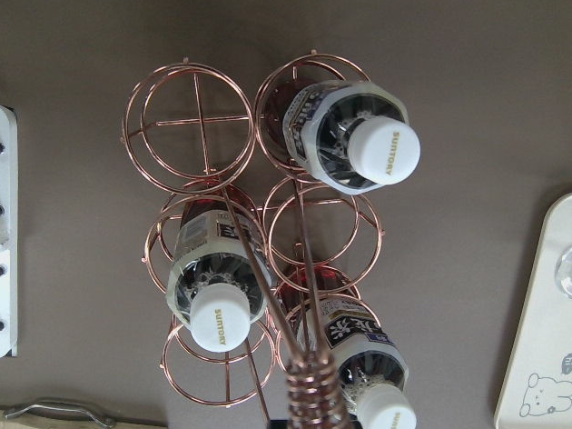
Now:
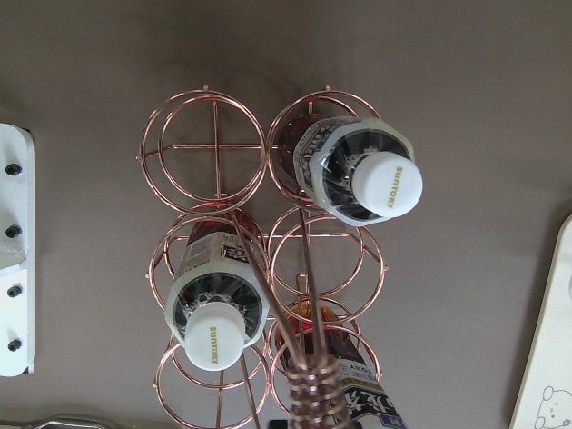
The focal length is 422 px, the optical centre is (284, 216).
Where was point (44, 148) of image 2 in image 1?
[28, 127]
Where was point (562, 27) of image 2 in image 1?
[549, 11]
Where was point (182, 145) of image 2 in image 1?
[165, 122]
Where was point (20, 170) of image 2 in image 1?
[3, 149]
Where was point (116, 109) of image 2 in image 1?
[101, 88]
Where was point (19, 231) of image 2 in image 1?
[2, 211]
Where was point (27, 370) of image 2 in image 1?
[10, 352]
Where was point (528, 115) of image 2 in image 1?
[515, 100]
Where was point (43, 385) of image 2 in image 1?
[27, 369]
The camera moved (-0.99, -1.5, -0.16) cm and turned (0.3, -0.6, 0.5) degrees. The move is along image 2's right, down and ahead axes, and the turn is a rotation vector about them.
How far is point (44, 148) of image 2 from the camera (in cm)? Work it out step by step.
Match in image 1: (28, 127)
Lens distortion: small
Corrected for the turn = (28, 127) rotated by (-0.3, 0.6, -0.5) degrees = (34, 132)
Disparity in y = 132 − 148 = -16 px
Pixels from centre = 132 − 216 = -84 px
Depth = (focal length × move down − pixels from centre × move ahead) / disparity = (422 × (-1.5) − (-84) × (-0.16)) / (-16) = (-633 − 13.44) / (-16) = -646.44 / (-16) = 40.4 cm
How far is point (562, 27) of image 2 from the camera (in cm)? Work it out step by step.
Match in image 1: (549, 11)
Lens distortion: small
Corrected for the turn = (549, 11) rotated by (-0.3, 0.6, -0.5) degrees = (553, 10)
Disparity in y = 10 − 27 = -17 px
Pixels from centre = 10 − 216 = -206 px
Depth = (focal length × move down − pixels from centre × move ahead) / disparity = (422 × (-1.5) − (-206) × (-0.16)) / (-17) = (-633 − 32.96) / (-17) = -665.96 / (-17) = 39.2 cm
